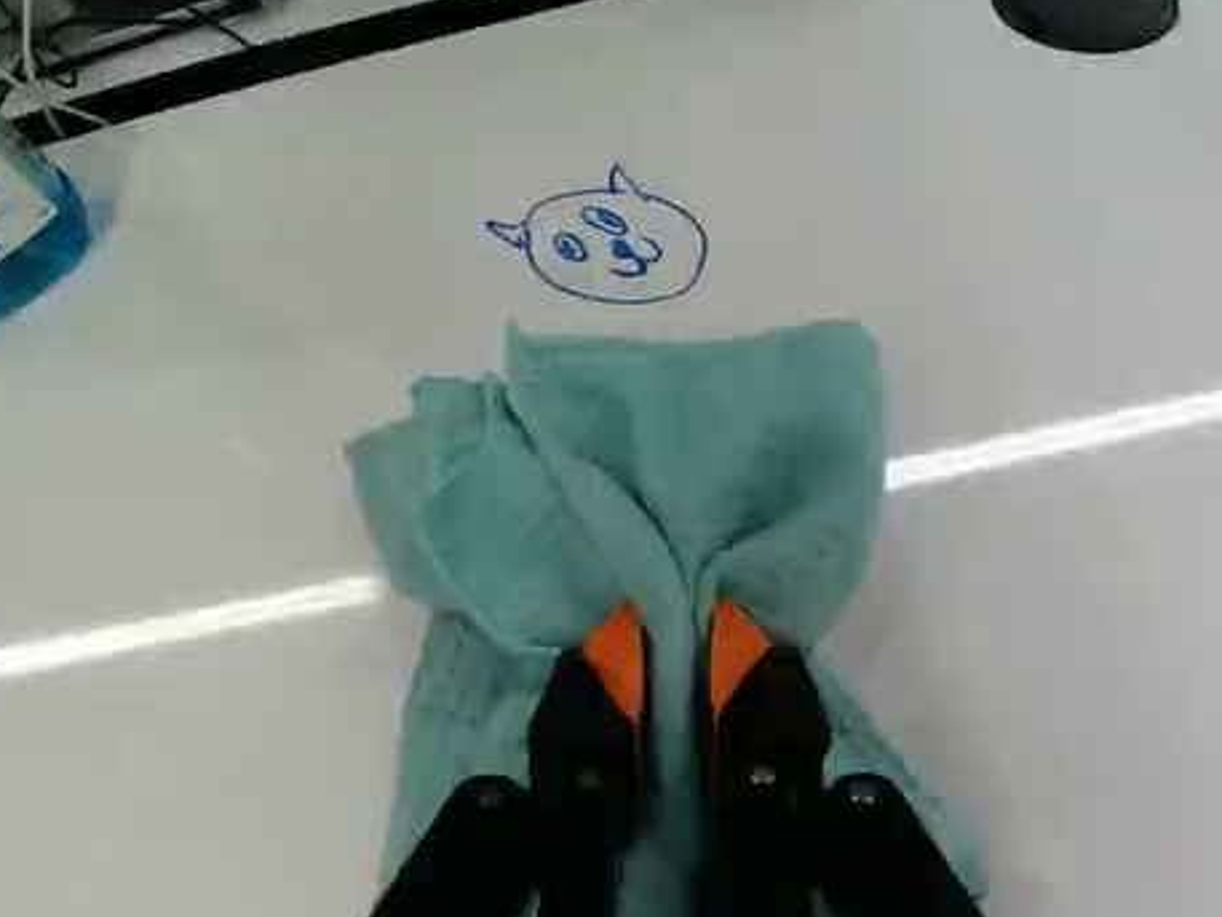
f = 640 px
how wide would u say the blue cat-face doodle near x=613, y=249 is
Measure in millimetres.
74 mm
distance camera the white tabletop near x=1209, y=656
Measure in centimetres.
19.7 cm
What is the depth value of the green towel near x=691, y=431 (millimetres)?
177 mm
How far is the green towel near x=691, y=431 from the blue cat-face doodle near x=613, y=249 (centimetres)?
14.7 cm
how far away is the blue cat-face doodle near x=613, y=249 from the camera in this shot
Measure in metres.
0.284 m
